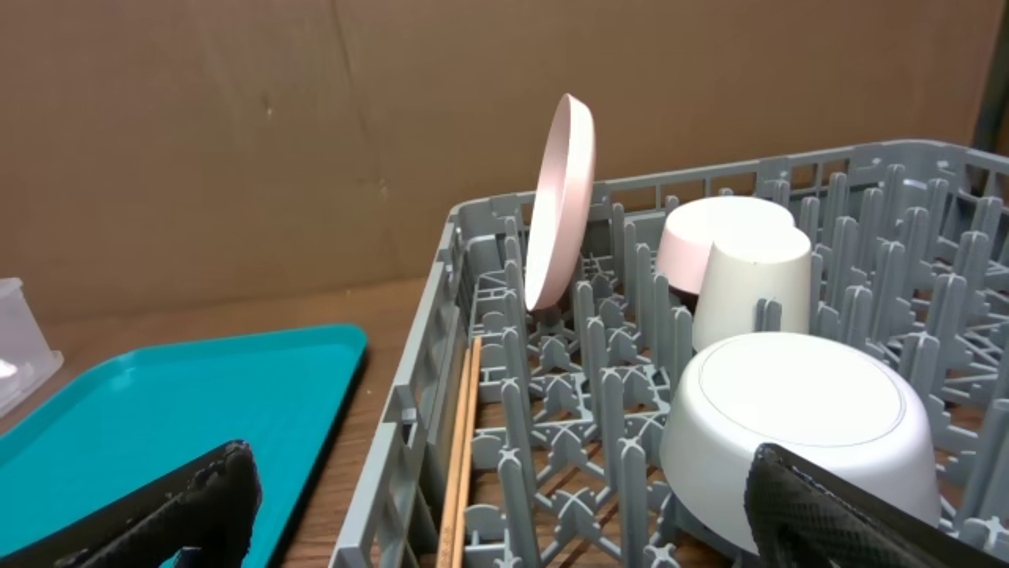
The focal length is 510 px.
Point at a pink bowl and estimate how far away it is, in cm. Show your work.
Pixel: (569, 155)
Endpoints: (544, 307), (579, 102)
Apparent span = sqrt((579 - 544)**2 + (307 - 102)**2) = 208 px
True span ~ 15.5 cm
Depth = focal length * true span / apparent span = 510 * 15.5 / 208 = 38.0 cm
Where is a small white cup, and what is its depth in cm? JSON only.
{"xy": [759, 261], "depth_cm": 30.5}
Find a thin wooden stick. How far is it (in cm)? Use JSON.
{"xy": [475, 385], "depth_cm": 38.7}
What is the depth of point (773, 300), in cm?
29.9
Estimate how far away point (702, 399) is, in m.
0.230
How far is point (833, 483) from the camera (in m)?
0.074
